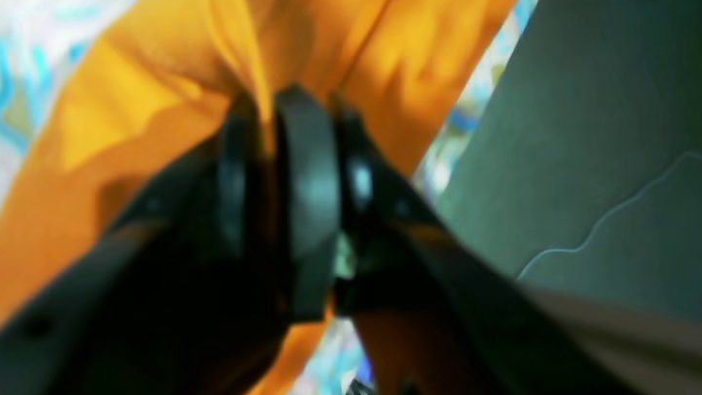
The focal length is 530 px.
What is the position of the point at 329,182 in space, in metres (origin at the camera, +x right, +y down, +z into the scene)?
(-0.004, -0.003, 0.095)

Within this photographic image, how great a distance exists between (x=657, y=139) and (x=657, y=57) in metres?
0.216

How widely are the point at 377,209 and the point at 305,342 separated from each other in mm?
172

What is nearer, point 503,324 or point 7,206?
point 503,324

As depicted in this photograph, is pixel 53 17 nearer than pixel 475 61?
Yes

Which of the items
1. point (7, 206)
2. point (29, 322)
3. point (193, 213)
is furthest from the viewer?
point (7, 206)

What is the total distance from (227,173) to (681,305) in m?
1.663

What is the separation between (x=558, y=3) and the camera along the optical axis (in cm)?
131.3

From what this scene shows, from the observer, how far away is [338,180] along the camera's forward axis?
96 millimetres

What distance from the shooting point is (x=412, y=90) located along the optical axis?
262 mm

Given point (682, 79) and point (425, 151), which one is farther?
point (682, 79)

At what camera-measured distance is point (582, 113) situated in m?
1.349

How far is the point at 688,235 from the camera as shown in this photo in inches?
58.73

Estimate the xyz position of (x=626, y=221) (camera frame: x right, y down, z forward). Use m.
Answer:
(0.682, 0.055, 1.406)

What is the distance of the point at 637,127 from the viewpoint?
1421 mm

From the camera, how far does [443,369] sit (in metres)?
0.074

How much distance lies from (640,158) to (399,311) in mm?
1525

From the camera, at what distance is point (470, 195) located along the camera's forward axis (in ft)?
4.008

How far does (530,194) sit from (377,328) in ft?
4.128

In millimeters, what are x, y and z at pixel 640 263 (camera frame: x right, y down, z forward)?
(720, 162, 1424)

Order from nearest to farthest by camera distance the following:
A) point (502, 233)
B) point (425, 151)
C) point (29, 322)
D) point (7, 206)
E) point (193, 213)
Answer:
point (29, 322), point (193, 213), point (7, 206), point (425, 151), point (502, 233)

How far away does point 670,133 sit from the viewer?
1467 mm

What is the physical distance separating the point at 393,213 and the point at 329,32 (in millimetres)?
175
